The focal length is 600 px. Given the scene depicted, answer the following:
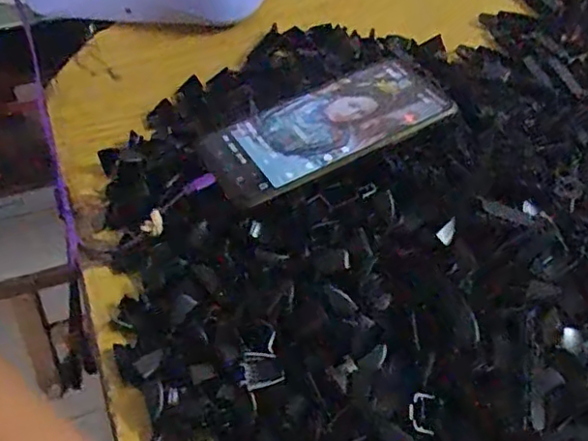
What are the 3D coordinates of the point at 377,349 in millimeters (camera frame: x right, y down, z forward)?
(44, 68, 316)

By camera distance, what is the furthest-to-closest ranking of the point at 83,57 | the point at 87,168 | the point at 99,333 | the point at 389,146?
the point at 83,57
the point at 87,168
the point at 389,146
the point at 99,333

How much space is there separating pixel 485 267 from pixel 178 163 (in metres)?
0.209

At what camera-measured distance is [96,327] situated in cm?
35.3

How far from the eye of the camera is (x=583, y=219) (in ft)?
1.213

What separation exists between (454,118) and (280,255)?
0.503 ft

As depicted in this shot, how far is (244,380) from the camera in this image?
1.033ft

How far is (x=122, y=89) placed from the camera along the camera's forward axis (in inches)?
18.63

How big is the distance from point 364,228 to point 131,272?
147mm

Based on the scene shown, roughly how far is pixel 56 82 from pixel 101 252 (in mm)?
168

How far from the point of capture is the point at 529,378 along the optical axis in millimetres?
303

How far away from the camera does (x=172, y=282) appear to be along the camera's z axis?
361 millimetres

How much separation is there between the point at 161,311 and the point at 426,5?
1.292 ft

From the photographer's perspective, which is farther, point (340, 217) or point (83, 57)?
point (83, 57)

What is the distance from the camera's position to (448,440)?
29.3cm

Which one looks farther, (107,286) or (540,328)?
(107,286)

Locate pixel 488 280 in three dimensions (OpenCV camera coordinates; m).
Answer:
(0.108, 0.034, 0.334)

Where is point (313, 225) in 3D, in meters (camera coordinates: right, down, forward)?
(0.012, 0.003, 0.354)

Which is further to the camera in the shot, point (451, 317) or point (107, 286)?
point (107, 286)

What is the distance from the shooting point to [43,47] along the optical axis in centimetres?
56.4

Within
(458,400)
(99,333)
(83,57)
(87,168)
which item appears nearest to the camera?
(458,400)

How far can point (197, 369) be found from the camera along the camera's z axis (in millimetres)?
321

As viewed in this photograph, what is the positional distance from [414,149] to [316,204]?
0.246ft
